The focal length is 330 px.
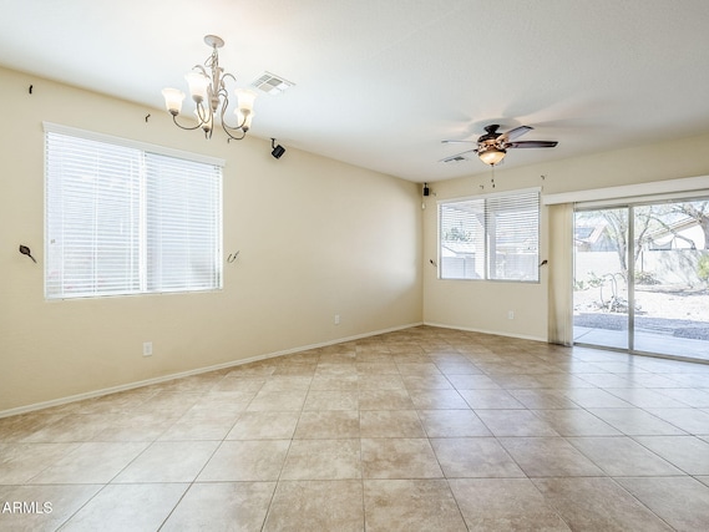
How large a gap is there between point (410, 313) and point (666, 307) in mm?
3759

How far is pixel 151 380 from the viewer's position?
3445 millimetres

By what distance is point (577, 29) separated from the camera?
219cm

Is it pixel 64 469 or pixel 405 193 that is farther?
pixel 405 193

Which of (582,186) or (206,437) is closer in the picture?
(206,437)

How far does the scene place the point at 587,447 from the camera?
2183 mm

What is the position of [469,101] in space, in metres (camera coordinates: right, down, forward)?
(1.13, -1.62, 3.19)

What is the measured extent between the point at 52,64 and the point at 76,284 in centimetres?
184

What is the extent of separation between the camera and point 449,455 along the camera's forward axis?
6.96 ft

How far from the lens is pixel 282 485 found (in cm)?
185

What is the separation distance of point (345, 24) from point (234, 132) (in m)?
2.38

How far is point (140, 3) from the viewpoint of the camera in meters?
2.05

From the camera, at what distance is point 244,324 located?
4.14 m

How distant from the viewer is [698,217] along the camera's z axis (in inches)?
160

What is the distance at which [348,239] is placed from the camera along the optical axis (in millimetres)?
5304

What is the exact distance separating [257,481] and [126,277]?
2.49m

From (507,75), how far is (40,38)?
3.55 meters

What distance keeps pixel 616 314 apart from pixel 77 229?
660cm

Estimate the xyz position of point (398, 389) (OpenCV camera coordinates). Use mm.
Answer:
(438, 1231, 3265)

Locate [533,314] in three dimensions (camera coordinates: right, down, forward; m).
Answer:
(2.92, 0.79, 5.27)

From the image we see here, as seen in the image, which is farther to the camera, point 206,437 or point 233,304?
point 233,304

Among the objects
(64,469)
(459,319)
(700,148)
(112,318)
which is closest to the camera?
(64,469)

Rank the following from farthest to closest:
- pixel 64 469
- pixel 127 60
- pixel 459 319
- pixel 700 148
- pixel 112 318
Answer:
pixel 459 319, pixel 700 148, pixel 112 318, pixel 127 60, pixel 64 469
